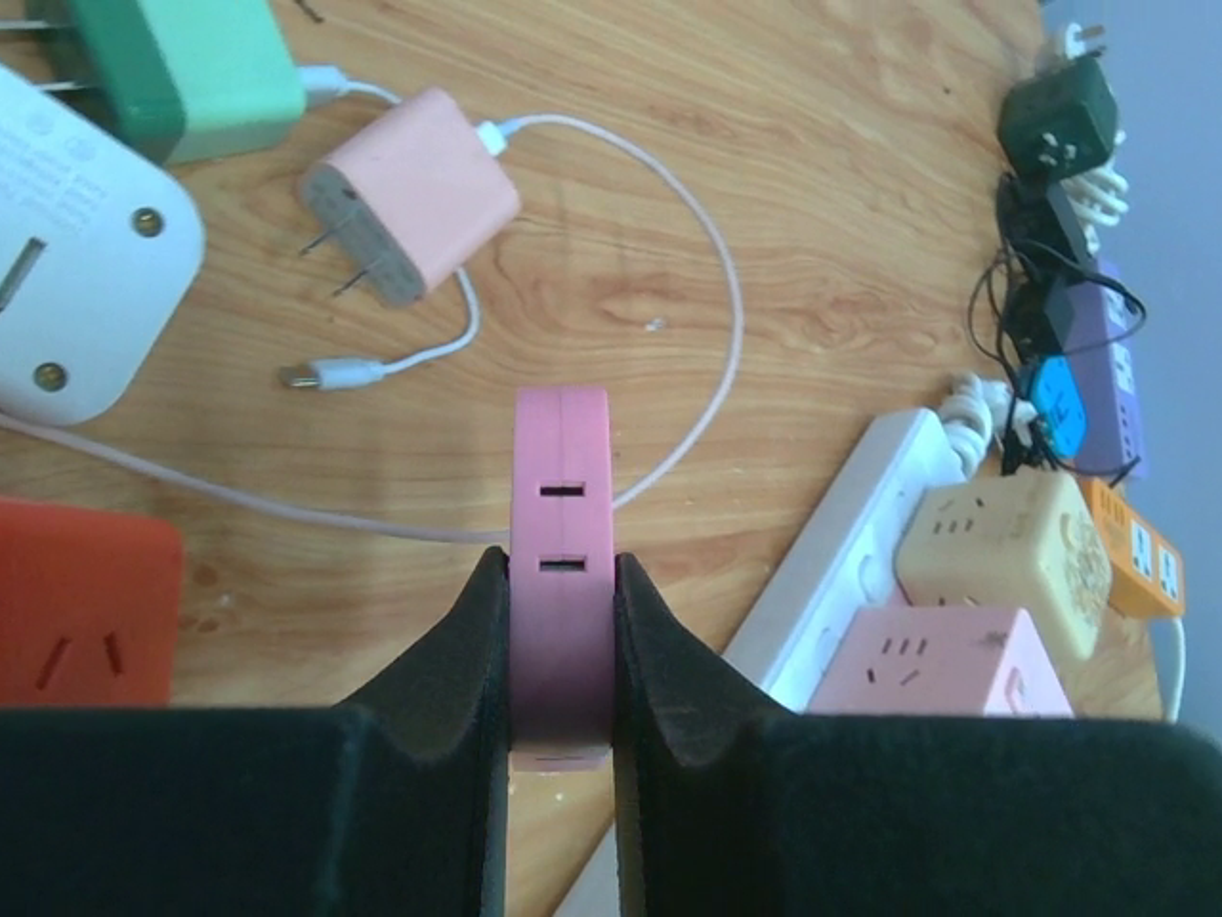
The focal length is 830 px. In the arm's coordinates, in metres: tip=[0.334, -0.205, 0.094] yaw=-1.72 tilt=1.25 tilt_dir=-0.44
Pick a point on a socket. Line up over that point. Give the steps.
Socket: pixel (837, 568)
Where the gripper would land: (356, 602)
Gap right in the image ≈ 0.176 m
Gap up in the image ≈ 0.025 m
Image right, in the arm's axes = (cos(yaw), sin(yaw)) = (cos(-1.72), sin(-1.72)) = (-0.149, -0.989)
Image up, in the arm's axes = (-sin(yaw), cos(yaw)) = (0.989, -0.149)
Move = gap right × image right + gap up × image up = 0.176 × (-0.149, -0.989) + 0.025 × (0.989, -0.149) = (-0.001, -0.178) m
Target = tip + move = (0.334, -0.205) + (-0.001, -0.178) = (0.333, -0.383) m
Distance to move = √((-0.001)² + (-0.178)²) = 0.178 m
Lined up already (within 0.02 m)? 0.178 ≥ 0.02, so no
